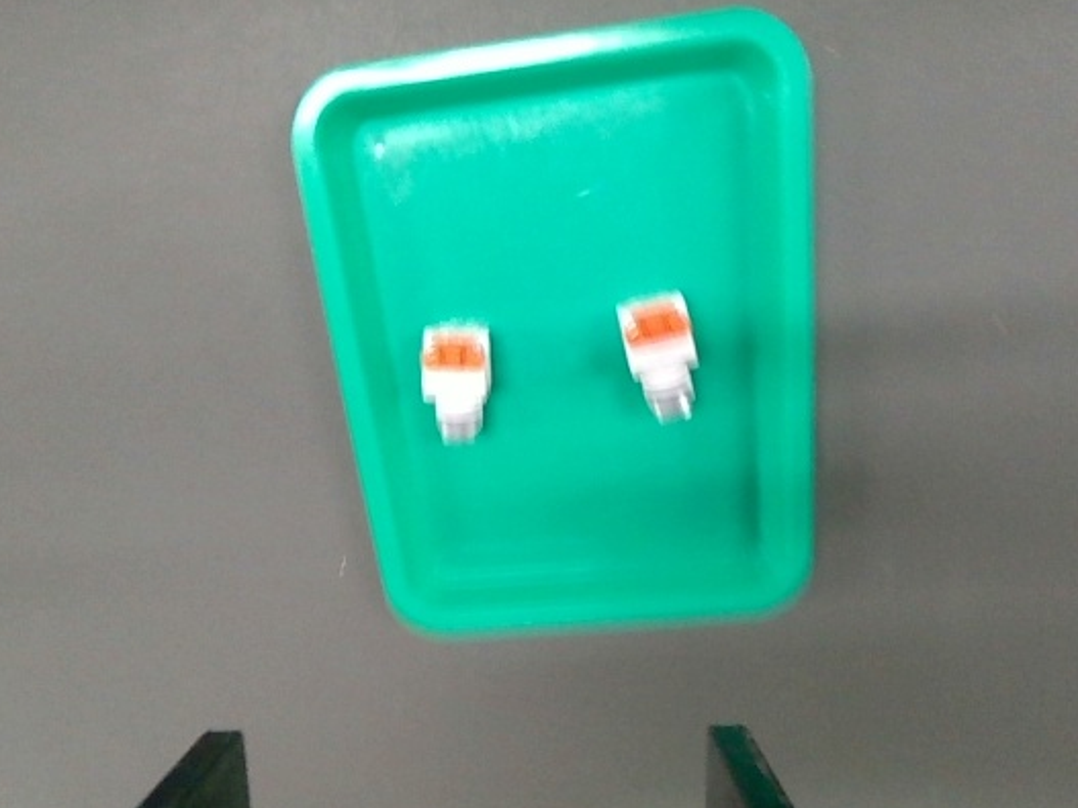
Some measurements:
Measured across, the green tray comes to 26.5 centimeters.
